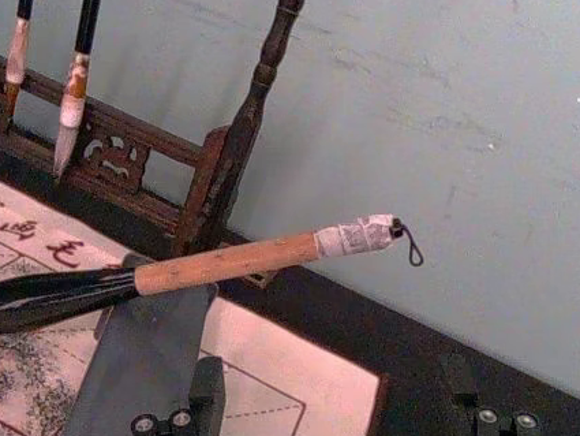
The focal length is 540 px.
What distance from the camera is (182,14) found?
0.411m

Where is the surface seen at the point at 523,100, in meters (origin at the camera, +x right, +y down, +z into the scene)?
(0.160, -0.081, 0.360)

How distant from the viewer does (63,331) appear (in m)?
0.308

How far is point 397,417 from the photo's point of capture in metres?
0.341

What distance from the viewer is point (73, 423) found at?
0.629 feet

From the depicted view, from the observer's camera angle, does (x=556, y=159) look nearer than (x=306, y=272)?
Yes

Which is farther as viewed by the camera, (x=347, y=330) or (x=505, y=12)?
(x=347, y=330)

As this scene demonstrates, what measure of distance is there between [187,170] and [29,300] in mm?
234

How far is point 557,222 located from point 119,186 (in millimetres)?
306

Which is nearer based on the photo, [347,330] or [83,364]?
[83,364]

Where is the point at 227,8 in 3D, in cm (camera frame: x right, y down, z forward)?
(-4.7, -15.6, 39.9)

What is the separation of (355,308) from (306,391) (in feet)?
0.364

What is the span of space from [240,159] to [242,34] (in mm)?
140

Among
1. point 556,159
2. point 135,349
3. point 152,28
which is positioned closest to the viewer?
point 135,349

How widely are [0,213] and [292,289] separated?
21.4cm

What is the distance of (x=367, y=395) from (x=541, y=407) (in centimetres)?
15.4

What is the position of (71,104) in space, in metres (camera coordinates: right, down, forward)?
(-0.125, -0.065, 0.309)

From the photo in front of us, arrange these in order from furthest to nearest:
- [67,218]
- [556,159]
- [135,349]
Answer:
[67,218]
[556,159]
[135,349]

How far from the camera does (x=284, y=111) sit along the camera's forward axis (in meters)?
0.415

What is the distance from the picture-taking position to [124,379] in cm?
21.6

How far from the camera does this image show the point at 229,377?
12.54 inches

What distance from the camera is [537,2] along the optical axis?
335 millimetres

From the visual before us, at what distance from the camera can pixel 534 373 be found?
436 mm
